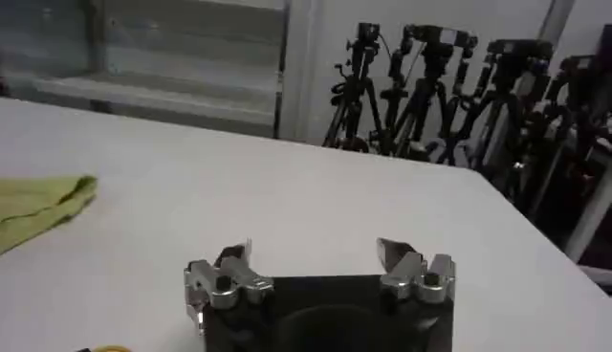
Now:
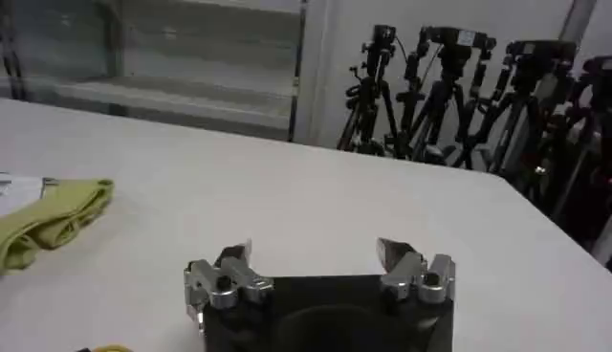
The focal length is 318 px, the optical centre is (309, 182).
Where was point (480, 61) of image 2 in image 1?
[462, 59]
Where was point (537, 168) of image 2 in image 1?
[516, 164]
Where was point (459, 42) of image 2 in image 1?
[441, 40]
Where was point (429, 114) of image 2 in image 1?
[413, 111]
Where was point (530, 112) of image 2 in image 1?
[510, 109]
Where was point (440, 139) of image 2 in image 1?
[423, 135]
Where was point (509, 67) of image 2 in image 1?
[490, 65]
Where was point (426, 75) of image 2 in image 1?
[409, 72]
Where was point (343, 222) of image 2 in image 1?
[322, 216]
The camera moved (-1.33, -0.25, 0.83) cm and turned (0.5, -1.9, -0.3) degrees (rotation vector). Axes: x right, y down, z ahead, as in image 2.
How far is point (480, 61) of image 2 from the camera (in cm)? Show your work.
In image 1: (462, 59)
Lens distortion: small
Without the rotation = (462, 59) rotated by (-0.5, 1.9, 0.3) degrees = (475, 61)
Shift in x = 475 - 480 = -5 px, too small to triangulate
Depth by eye ≈ 116.4 cm
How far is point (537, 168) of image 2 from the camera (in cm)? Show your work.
In image 1: (516, 164)
Lens distortion: small
Without the rotation = (516, 164) rotated by (-0.5, 1.9, 0.3) degrees = (531, 168)
Shift in x = 531 - 537 = -6 px, too small to triangulate
Depth by eye ≈ 103.5 cm
